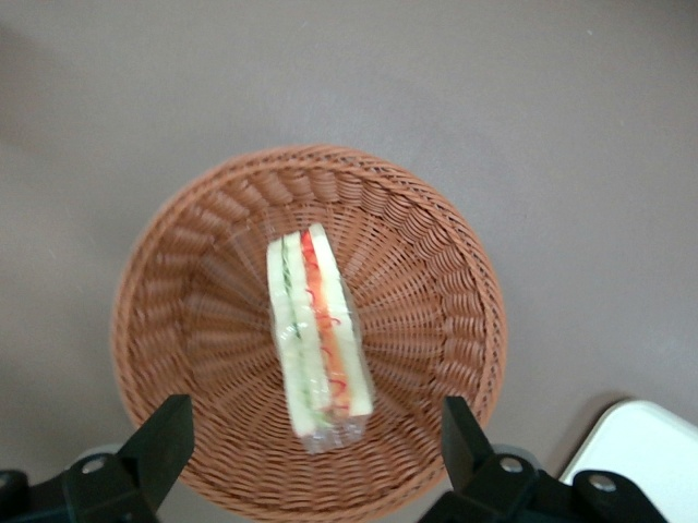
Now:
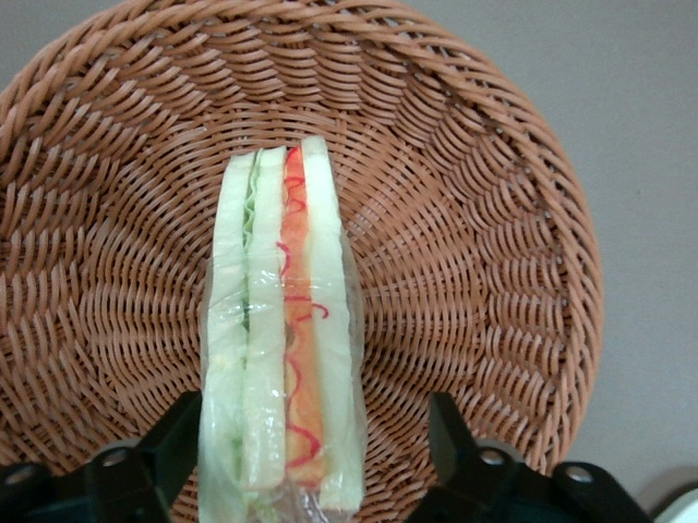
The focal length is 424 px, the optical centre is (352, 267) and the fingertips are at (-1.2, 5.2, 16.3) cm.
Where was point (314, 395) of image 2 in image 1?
[339, 363]
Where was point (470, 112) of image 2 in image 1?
[401, 198]
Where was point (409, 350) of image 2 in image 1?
[396, 342]
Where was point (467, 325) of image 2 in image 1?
[430, 320]
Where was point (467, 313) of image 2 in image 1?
[429, 312]
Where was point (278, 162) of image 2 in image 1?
[297, 242]
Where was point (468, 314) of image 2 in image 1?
[430, 313]
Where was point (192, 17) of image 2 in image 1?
[240, 176]
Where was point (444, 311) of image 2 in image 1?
[414, 313]
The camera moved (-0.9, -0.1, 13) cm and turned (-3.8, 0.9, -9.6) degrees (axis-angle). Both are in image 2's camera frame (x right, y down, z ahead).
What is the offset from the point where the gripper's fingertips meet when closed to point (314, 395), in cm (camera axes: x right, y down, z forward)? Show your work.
In image 1: (339, 363)
Lens distortion: small
Without the rotation = (339, 363) rotated by (3.8, -0.9, 9.6) degrees = (319, 330)
Parallax in y = 330 − 395 = -65 px
Pixels from centre = 330 − 267 = 63 px
Depth = (focal length × move down − pixels from centre × move ahead) ÷ parallax = (424 × (-0.1) − 63 × 13) ÷ (-65) = (-42.4 − 819) ÷ (-65) = -861.4 ÷ (-65) = 13.3 cm
Right of the camera = (x − centre x) × depth ÷ focal length = (314 − 352) × 13.3 ÷ 424 = -1.2 cm
Down from the camera = (y − centre y) × depth ÷ focal length = (395 − 267) × 13.3 ÷ 424 = 4.0 cm
From the fingertips = (right, down, depth) − fingertips = (-1.2, 4.0, 13.3) − (-1.2, 5.2, 16.3) = (0.0, -1.2, -3.0) cm
Is that point where the fingertips would close? maybe
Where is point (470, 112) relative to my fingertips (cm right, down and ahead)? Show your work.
In image 1: (401, 198)
Lens distortion: small
Without the rotation = (401, 198) rotated by (3.8, -0.9, 9.6) degrees = (408, 178)
Parallax in y = 178 − 112 = 66 px
Pixels from centre = 178 − 267 = -89 px
Depth = (focal length × move down − pixels from centre × move ahead) ÷ parallax = (424 × (-0.1) − (-89) × 13) ÷ 66 = (-42.4 − (-1157)) ÷ 66 = 1114.6 ÷ 66 = 16.9 cm
Right of the camera = (x − centre x) × depth ÷ focal length = (470 − 352) × 16.9 ÷ 424 = 4.7 cm
Down from the camera = (y − centre y) × depth ÷ focal length = (112 − 267) × 16.9 ÷ 424 = -6.2 cm
From the fingertips = (right, down, depth) − fingertips = (4.7, -6.2, 16.9) − (-1.2, 5.2, 16.3) = (5.9, -11.4, 0.6) cm
Is that point where the fingertips would close? no
